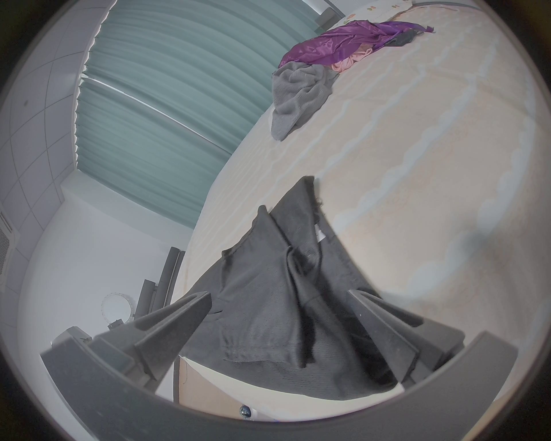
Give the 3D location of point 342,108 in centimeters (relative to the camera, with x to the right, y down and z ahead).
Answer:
(11.1, -18.5, 19.5)

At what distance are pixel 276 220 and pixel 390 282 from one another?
5.74 inches

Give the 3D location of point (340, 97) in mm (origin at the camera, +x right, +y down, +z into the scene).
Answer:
(122, -229, 214)

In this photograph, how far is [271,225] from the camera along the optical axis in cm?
19.4

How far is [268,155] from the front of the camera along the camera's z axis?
1.221 ft

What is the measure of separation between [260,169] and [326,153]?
0.23m

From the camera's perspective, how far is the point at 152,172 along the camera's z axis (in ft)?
5.28

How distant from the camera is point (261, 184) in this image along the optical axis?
32.1cm

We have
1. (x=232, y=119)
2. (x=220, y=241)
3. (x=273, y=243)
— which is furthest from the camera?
(x=232, y=119)

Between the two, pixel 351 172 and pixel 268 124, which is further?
pixel 268 124

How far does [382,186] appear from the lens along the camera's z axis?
108mm

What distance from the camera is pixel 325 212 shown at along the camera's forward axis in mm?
150

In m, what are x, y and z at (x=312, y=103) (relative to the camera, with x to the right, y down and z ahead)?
(0.077, -0.239, 0.250)

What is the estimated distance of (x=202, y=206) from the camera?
214.0 cm

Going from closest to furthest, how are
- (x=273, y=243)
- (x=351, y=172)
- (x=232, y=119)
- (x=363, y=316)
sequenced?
(x=363, y=316)
(x=351, y=172)
(x=273, y=243)
(x=232, y=119)

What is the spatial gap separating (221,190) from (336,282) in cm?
74.2

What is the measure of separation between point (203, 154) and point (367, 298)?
6.265ft

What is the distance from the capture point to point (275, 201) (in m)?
0.24

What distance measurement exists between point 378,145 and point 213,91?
1.64m

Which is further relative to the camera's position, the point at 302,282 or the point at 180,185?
the point at 180,185

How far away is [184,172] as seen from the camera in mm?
1688

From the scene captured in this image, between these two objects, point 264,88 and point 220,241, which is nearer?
point 220,241

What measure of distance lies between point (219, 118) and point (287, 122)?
55.54 inches
